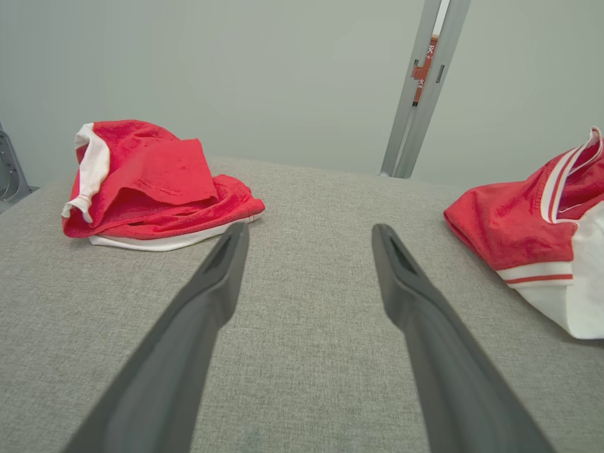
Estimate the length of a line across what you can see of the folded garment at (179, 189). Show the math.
Physical size ≈ 17.5 cm
Edge pixels: (76, 177), (261, 200)
Size in the image = √((261 - 76)² + (200 - 177)²) = 186 px
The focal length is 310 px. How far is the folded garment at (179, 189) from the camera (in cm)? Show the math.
Distance from the camera = focal length × physical size / size in the image = 310 × 17.5 / 186 = 29.2 cm
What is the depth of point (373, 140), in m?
0.73
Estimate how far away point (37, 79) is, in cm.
68.5
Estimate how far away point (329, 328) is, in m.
0.22
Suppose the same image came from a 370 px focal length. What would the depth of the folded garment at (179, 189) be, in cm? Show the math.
Distance from the camera = focal length × physical size / size in the image = 370 × 17.5 / 186 = 34.8 cm
